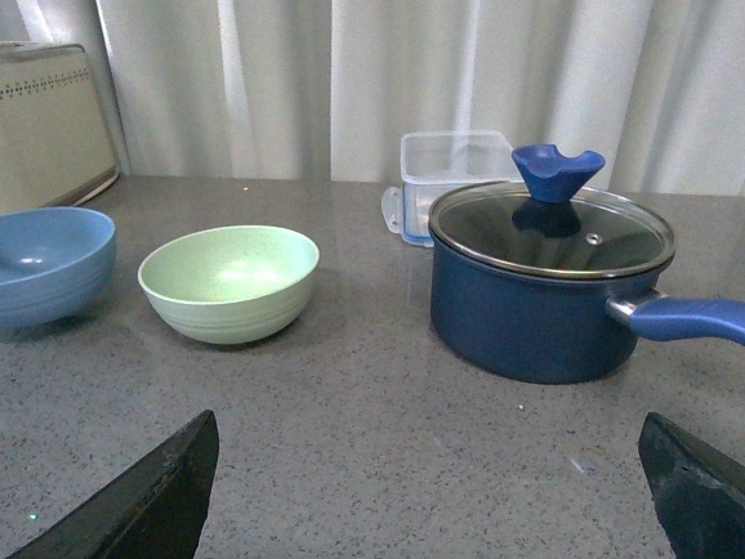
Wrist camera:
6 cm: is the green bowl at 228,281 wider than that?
Yes.
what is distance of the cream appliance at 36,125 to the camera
Approximately 22.4 in.
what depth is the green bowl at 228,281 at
Approximately 17.3 in.
